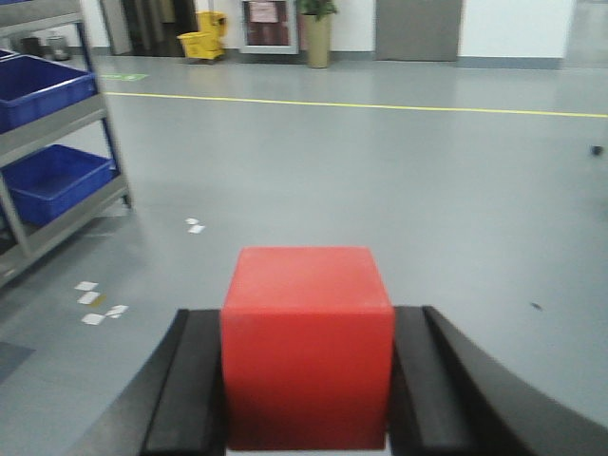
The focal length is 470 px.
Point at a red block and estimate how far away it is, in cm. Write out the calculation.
Location: (309, 313)
Edge pixels: (222, 348), (391, 348)
Size in the image = 391 - 222 = 169 px
Real size ≈ 3.4 cm
Depth = focal length * real size / size in the image = 470 * 3.4 / 169 = 9.5 cm
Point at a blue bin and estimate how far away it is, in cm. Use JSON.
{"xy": [47, 182], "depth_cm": 206.8}
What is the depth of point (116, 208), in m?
2.312
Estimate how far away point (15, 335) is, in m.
1.563
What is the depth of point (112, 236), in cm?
208.0
